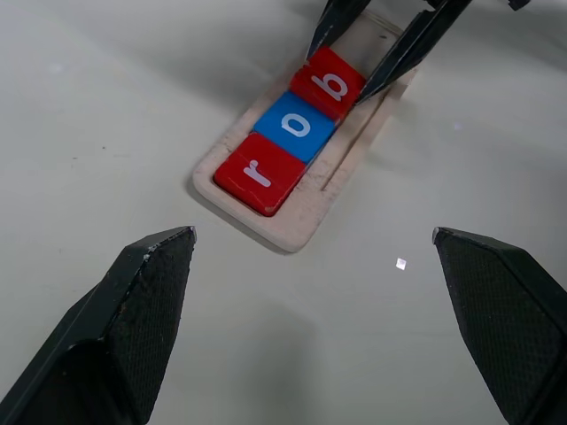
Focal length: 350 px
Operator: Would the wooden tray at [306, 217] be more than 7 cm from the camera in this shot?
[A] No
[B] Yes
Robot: B
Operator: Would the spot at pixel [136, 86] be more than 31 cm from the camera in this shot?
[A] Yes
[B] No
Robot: B
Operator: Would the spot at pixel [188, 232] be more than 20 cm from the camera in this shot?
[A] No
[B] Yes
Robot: A
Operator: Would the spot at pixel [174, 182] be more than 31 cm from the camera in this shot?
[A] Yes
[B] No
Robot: B
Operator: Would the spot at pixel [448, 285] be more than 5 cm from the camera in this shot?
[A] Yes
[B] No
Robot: A
